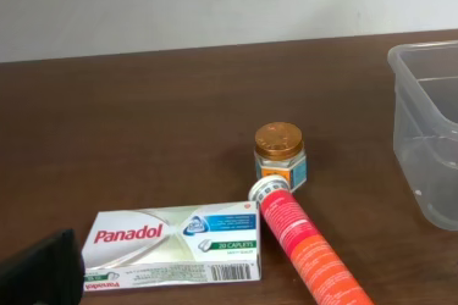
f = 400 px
from the camera's view, the box near x=182, y=245 is, relative to the orange tube near x=326, y=265, on the left.
In this photo, the way the jar near x=280, y=151 must go, left or right, to reach the box near x=182, y=245 is left.
Vertical direction of the jar near x=280, y=151 from the orange tube near x=326, y=265 in the frame: up
